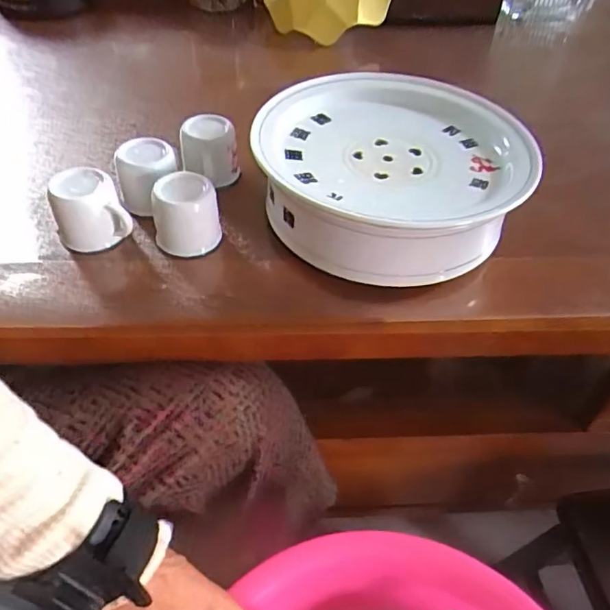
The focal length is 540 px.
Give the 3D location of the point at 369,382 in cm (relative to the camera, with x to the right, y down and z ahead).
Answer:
(7.4, 8.9, 62.0)

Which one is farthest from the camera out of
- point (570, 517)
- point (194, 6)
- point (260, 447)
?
point (194, 6)

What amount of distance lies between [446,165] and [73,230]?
1.024 feet

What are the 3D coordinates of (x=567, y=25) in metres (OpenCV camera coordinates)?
(0.429, -0.457, 0.876)

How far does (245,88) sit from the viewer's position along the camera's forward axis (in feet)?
3.01

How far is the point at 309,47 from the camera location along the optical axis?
79.1cm

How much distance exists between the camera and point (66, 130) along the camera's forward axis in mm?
580

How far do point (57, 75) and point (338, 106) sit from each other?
1.270ft

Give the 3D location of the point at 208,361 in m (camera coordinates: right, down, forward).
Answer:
(-0.074, 0.044, 0.413)

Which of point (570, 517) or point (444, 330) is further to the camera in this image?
point (570, 517)

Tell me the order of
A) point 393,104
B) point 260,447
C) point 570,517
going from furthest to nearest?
point 570,517 → point 393,104 → point 260,447

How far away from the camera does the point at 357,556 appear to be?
41.8 cm

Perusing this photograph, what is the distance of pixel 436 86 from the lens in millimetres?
509

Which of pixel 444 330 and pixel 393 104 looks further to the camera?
pixel 393 104

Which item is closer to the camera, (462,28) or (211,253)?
(211,253)

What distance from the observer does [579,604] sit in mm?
736

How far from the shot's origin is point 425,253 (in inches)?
15.57

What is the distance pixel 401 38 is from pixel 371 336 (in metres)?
0.64

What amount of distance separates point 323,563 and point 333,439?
0.534 ft

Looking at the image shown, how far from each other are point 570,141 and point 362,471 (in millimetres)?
465

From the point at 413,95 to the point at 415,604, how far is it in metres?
0.45

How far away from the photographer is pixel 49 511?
25.7cm

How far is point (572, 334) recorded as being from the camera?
42.0 centimetres
